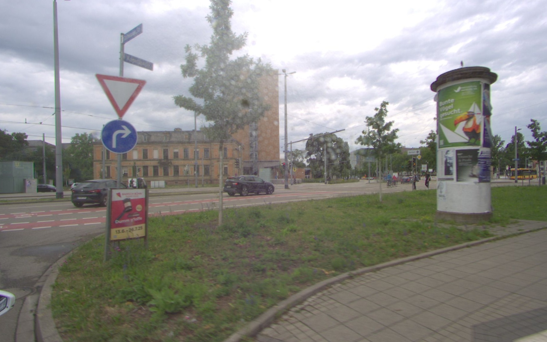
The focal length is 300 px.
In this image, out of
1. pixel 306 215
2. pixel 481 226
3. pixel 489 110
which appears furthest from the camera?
pixel 306 215

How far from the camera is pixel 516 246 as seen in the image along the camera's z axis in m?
5.61

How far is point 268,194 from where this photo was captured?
80.7 ft

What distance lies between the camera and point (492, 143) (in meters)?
8.21

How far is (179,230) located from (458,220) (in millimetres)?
7511

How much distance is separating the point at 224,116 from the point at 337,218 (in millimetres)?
4781

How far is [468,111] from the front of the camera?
811cm

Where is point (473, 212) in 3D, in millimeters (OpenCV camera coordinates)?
(5457, 1081, 8005)

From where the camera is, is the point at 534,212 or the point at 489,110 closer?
the point at 489,110

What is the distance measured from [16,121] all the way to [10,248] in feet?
69.0

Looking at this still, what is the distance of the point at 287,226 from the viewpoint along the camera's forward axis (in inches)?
318

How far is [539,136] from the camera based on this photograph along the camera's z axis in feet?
83.7

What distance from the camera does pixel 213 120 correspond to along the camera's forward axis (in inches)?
324

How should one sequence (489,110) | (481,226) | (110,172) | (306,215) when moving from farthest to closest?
(110,172)
(306,215)
(489,110)
(481,226)

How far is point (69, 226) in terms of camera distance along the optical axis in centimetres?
965

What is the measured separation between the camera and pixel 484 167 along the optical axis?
803 cm

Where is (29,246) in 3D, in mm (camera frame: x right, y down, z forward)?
(-5535, 1656, 6854)

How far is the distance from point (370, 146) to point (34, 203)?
757 inches

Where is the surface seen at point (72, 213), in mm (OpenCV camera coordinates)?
(-8857, 1790, 13294)

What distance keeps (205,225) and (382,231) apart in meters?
4.55

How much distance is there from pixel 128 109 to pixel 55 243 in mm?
3955

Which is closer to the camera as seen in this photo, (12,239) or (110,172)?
(12,239)

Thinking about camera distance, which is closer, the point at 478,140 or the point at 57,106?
the point at 478,140
